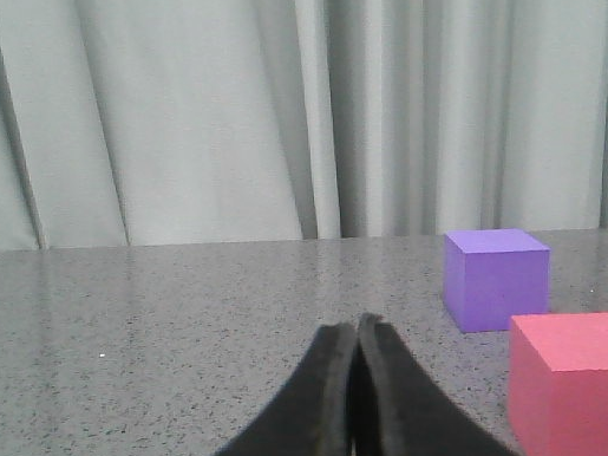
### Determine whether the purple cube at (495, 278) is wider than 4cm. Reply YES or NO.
YES

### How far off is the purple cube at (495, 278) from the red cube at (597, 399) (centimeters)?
16.6cm

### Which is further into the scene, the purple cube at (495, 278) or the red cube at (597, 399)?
The purple cube

